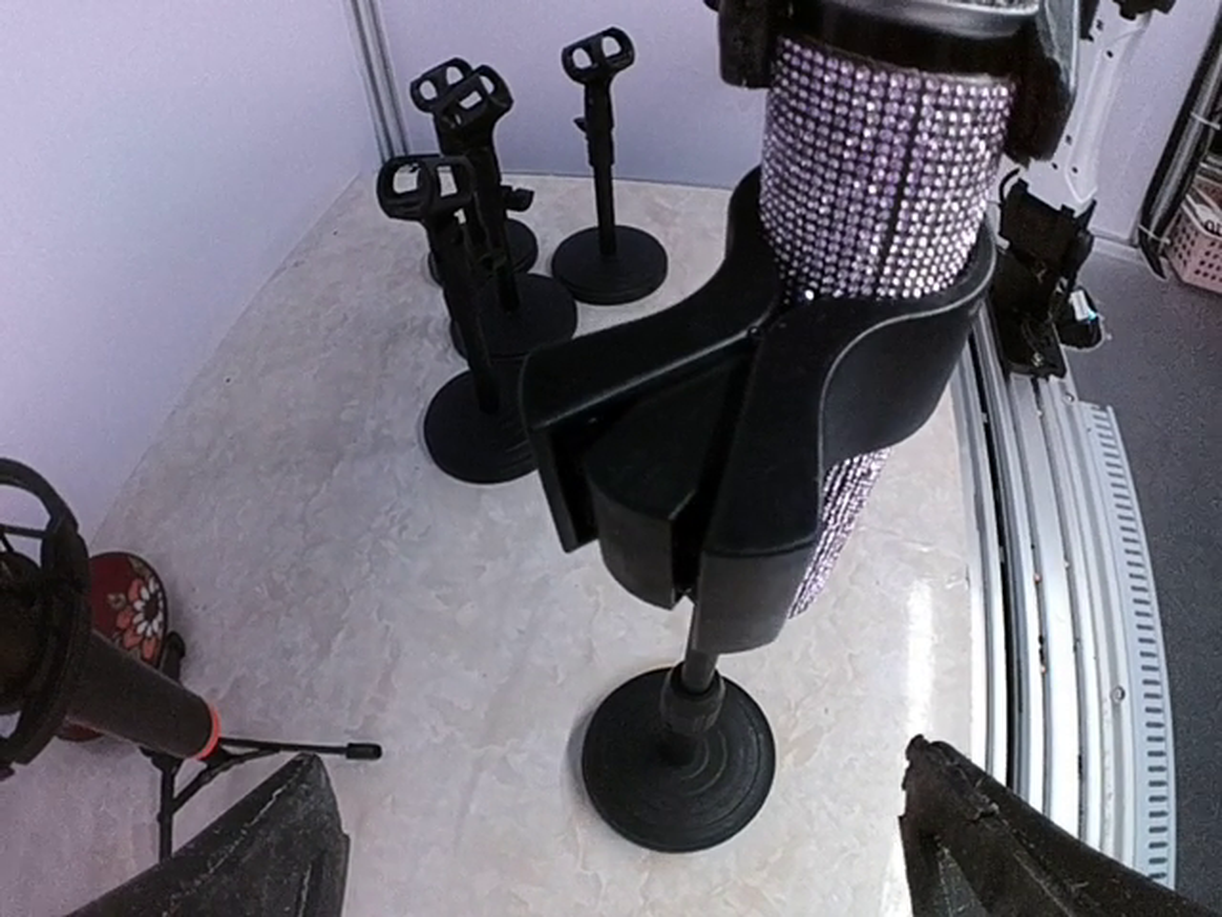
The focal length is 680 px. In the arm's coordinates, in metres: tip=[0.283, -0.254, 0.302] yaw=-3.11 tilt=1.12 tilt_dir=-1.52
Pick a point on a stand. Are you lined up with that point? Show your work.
Stand: at (472, 421)
Spot straight below the gripper: (653, 875)
Gap right in the picture ≈ -0.122 m
Gap up in the picture ≈ 0.319 m
Picture right, in the arm's axes = (cos(yaw), sin(yaw)) = (cos(-3.11), sin(-3.11)) = (-1.000, -0.032)
Picture up, in the arm's axes = (-sin(yaw), cos(yaw)) = (0.032, -1.000)
Move = gap right * picture right + gap up * picture up = -0.122 * (-1.000, -0.032) + 0.319 * (0.032, -1.000) = (0.132, -0.315) m
Goal = tip + move = (0.283, -0.254) + (0.132, -0.315) = (0.415, -0.569) m
Distance to move = sqrt(0.132^2 + (-0.315)^2) = 0.342 m
Lined up (within 0.02 m)? 0.342 >= 0.02, so no
